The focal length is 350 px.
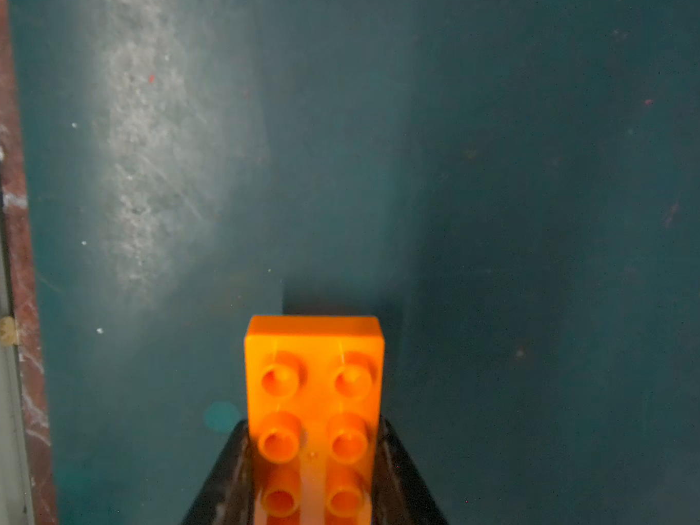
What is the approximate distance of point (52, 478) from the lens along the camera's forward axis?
10.4 cm

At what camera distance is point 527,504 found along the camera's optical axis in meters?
0.14

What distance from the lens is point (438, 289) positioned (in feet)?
0.35

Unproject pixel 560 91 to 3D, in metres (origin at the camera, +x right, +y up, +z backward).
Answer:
(0.054, 0.042, -0.099)

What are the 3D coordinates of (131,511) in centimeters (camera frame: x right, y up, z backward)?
(-7.6, -8.0, -11.1)

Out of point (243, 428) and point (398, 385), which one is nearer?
point (243, 428)

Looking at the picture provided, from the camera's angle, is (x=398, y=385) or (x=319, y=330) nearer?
(x=319, y=330)

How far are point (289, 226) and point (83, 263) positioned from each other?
60mm

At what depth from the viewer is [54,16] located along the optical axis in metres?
0.07

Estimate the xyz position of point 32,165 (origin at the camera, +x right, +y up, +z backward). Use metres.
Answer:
(-0.085, 0.024, -0.079)

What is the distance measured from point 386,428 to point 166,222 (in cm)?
7.8

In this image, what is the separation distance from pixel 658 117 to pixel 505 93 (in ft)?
0.14

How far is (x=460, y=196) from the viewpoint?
102 millimetres

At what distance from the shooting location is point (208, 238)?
0.302ft

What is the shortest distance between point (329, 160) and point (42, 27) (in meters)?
0.08

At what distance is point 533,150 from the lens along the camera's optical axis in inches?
4.03

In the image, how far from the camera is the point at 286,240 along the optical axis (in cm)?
9.6

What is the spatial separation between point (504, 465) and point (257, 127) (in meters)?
0.13

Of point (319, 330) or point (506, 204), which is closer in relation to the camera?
point (319, 330)

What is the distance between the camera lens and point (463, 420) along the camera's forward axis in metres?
0.12

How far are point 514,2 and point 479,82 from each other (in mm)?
19
